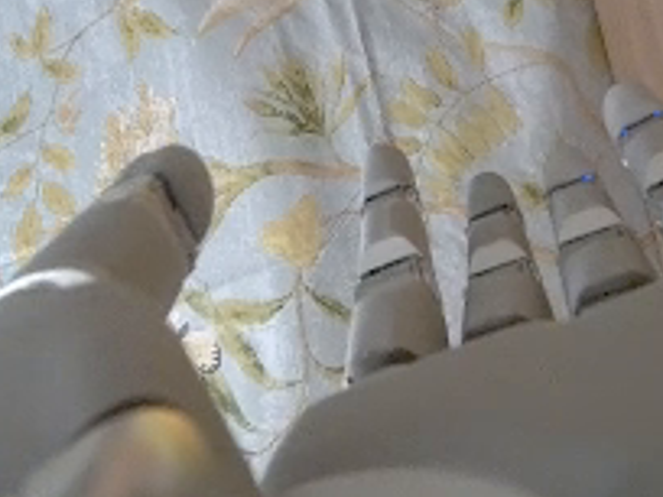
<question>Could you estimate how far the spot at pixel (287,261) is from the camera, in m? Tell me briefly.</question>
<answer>About 0.469 metres.</answer>
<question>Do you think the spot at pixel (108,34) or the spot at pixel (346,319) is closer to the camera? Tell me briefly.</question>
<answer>The closer one is the spot at pixel (346,319).</answer>
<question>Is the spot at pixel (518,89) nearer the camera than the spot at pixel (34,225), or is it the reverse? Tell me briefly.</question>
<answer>The spot at pixel (518,89), by the look of it.</answer>
